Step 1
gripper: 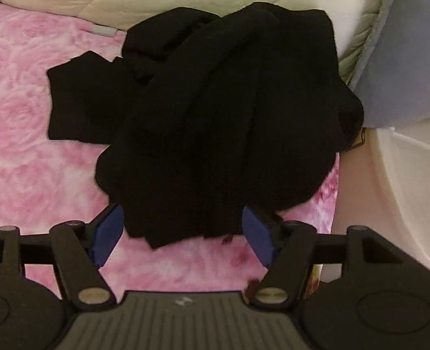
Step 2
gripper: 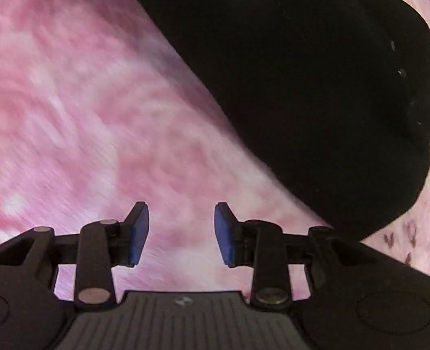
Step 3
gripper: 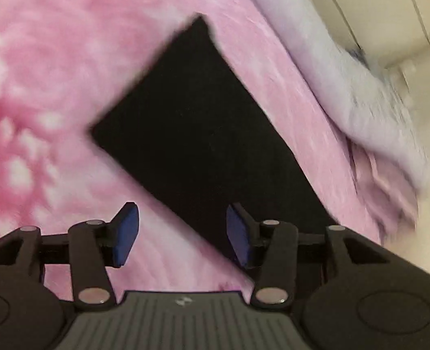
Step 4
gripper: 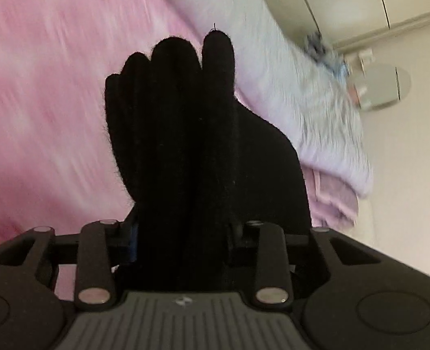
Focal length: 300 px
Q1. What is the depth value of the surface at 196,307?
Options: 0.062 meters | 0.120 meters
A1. 0.062 meters

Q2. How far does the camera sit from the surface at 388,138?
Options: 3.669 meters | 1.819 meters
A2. 1.819 meters

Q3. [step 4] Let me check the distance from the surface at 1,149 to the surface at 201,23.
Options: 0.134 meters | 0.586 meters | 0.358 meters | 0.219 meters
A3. 0.586 meters

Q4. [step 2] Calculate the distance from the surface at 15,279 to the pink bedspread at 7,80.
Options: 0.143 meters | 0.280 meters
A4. 0.143 meters

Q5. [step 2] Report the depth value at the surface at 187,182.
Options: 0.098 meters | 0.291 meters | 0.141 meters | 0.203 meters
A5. 0.203 meters

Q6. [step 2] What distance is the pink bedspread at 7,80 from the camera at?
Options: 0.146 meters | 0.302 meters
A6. 0.146 meters

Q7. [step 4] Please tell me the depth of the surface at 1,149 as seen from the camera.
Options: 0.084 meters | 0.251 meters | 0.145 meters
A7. 0.251 meters

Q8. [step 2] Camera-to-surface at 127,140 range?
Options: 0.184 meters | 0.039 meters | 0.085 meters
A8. 0.184 meters

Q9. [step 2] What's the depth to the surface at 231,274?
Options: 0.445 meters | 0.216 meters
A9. 0.216 meters

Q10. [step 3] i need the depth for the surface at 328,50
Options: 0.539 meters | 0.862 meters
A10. 0.862 meters

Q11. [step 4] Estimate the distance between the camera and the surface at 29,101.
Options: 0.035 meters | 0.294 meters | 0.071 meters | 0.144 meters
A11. 0.294 meters

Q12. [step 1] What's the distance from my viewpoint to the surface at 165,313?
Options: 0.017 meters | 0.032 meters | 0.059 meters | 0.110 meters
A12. 0.059 meters

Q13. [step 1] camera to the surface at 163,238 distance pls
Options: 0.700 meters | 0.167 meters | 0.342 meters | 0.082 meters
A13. 0.342 meters

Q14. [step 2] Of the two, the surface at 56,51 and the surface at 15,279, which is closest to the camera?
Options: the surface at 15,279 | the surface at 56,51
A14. the surface at 15,279

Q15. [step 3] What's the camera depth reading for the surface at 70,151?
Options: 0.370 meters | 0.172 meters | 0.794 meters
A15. 0.172 meters

